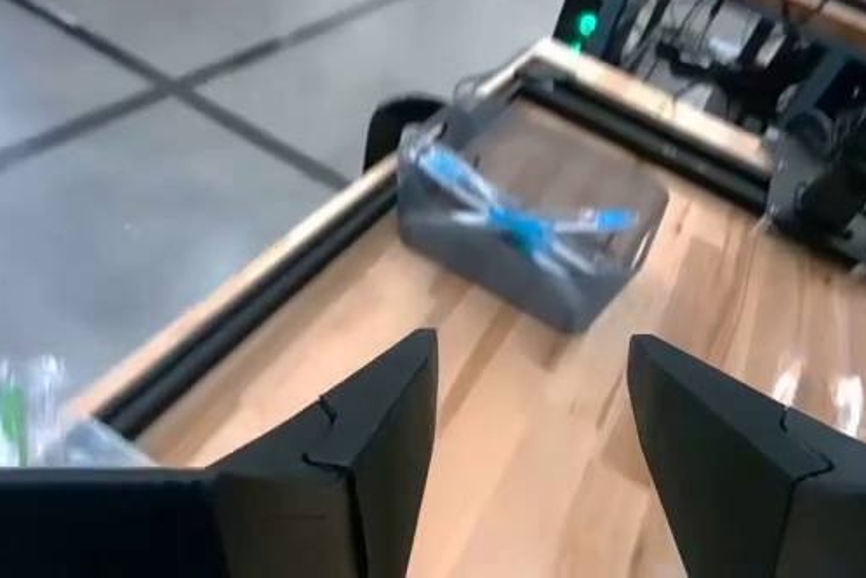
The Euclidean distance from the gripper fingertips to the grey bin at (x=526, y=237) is 346mm.
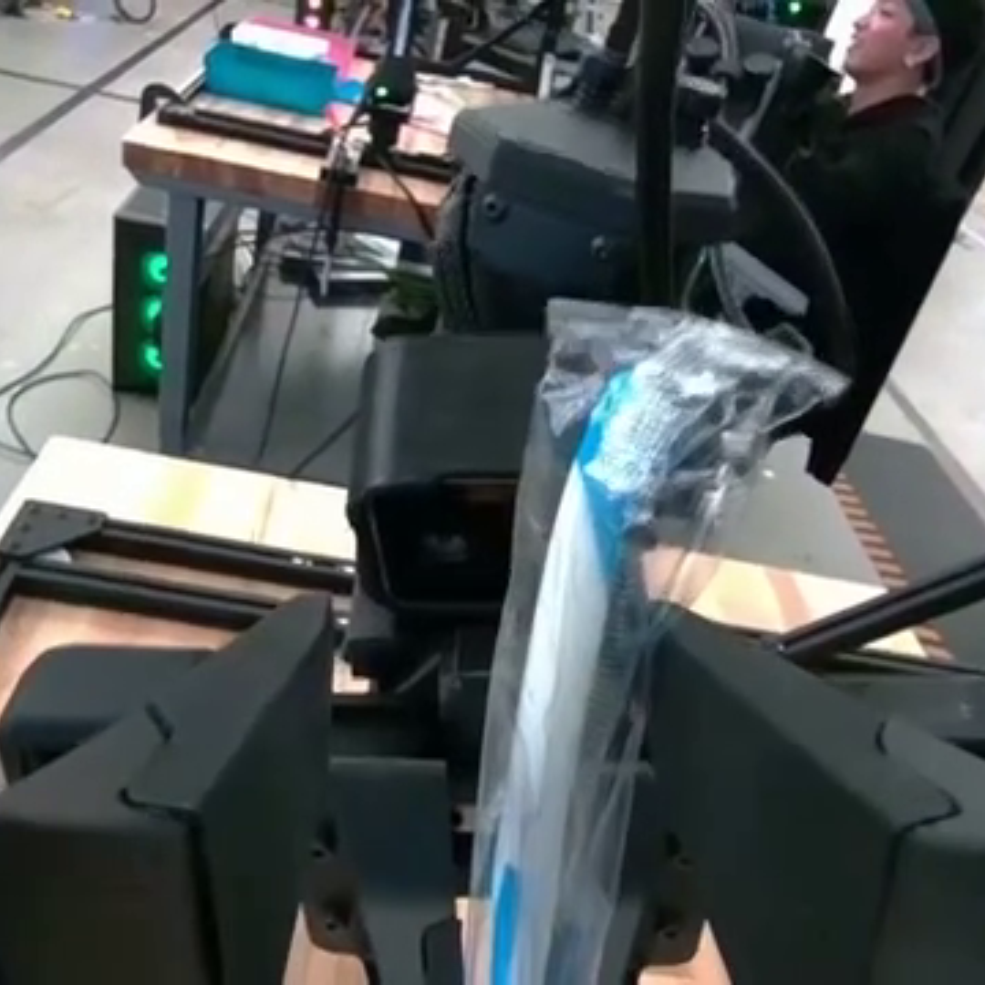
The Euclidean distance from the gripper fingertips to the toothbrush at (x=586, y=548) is 22mm.
